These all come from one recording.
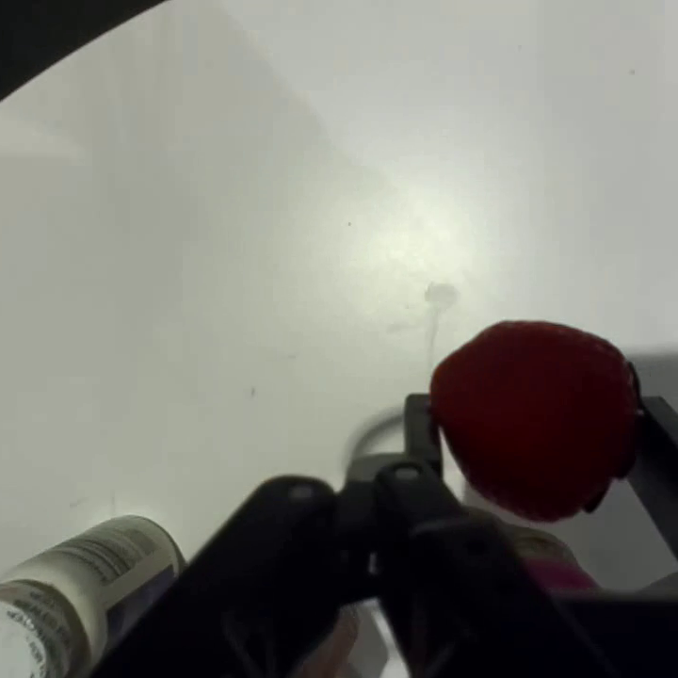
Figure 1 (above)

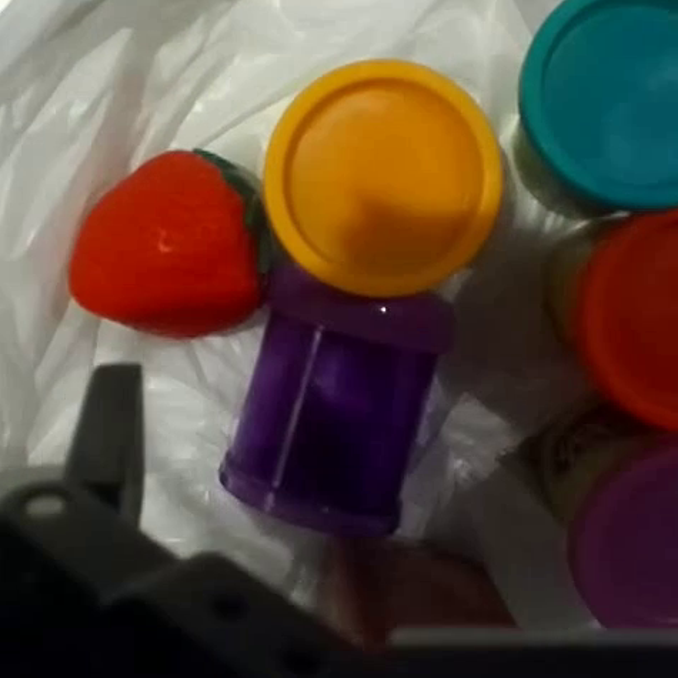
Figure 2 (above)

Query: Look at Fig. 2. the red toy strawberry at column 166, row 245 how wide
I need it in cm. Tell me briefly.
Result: The red toy strawberry at column 166, row 245 has a width of 4.3 cm.
